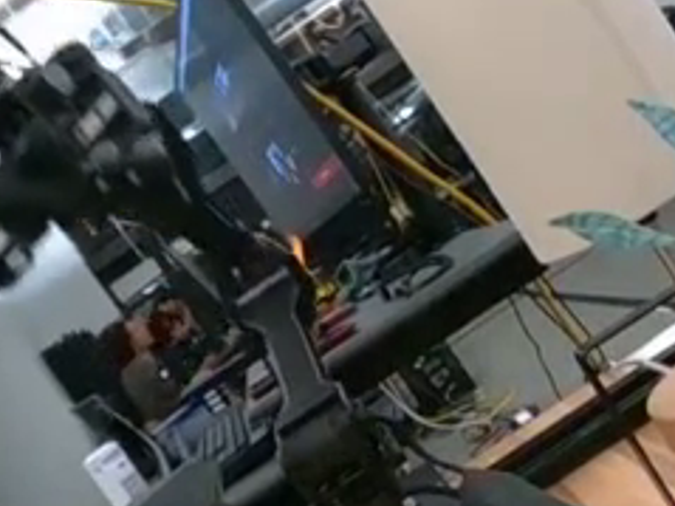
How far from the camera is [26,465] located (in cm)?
483.8

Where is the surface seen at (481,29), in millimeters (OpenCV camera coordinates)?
(91, -143, 619)

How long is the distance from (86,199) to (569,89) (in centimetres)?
33.1

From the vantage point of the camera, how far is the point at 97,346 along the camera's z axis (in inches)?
190.13

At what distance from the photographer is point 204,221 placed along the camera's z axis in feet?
2.622

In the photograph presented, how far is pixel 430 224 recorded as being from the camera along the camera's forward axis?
164.0 centimetres

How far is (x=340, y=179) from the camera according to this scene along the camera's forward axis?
121.9cm

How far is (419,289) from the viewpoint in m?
1.211

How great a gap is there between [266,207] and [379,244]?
229 mm

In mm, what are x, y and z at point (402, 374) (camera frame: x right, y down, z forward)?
(83, 163, 1216)

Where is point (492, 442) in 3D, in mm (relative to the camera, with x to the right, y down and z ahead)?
(153, 189, 912)

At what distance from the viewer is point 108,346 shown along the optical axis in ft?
15.863

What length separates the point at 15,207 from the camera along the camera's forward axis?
0.615 meters

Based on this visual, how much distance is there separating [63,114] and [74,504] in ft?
15.302

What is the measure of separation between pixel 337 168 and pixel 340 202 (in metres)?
0.055

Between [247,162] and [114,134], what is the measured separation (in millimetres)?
888

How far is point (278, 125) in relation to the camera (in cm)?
132.9
